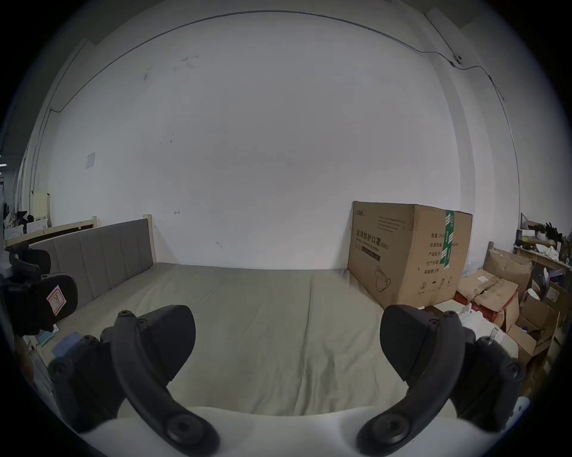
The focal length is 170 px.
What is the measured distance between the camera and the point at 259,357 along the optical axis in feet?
1.36

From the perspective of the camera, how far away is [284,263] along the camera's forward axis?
3.764 ft

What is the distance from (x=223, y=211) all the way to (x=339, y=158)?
857 millimetres

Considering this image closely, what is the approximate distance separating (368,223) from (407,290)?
1.454 feet

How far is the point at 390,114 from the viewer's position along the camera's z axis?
97.1cm

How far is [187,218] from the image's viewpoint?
1.07 m

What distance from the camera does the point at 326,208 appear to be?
43.27 inches

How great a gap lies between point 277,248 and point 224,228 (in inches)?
15.28

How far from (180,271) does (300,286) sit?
2.603 ft

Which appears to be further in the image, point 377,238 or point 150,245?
point 150,245

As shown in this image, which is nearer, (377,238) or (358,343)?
(358,343)

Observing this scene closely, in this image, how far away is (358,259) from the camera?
1.00 meters

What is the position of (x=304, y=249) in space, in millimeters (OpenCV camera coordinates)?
(124, 142, 1137)

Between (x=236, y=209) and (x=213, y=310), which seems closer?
(x=213, y=310)

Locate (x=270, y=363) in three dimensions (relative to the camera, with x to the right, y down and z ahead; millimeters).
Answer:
(-46, 397, 396)

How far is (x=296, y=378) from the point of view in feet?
1.12

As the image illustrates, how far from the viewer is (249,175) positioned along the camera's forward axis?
104.4cm

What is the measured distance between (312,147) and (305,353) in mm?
1108

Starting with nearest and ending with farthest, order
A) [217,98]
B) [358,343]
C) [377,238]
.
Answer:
[358,343] < [377,238] < [217,98]

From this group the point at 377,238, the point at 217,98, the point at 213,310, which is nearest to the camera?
the point at 213,310

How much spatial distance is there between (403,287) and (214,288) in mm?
918

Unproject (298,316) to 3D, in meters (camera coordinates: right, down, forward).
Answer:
(0.052, 0.361, 0.640)

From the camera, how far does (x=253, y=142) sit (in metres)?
1.01
